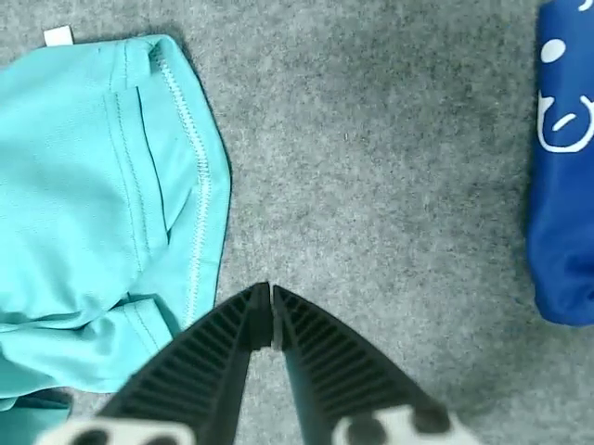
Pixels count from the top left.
Prompt: Distance, the spot at pixel (85,365) to the spot at pixel (94,173)?
[A] 0.09 m
[B] 0.05 m
Response: A

Prompt: Which of the two, the spot at pixel (545,24) or the spot at pixel (85,365), is further from the camera?
[A] the spot at pixel (545,24)
[B] the spot at pixel (85,365)
Response: B

Prompt: Between the spot at pixel (567,190) and the spot at pixel (234,355), which is further from where the shot was taken?
[A] the spot at pixel (234,355)
[B] the spot at pixel (567,190)
Response: B

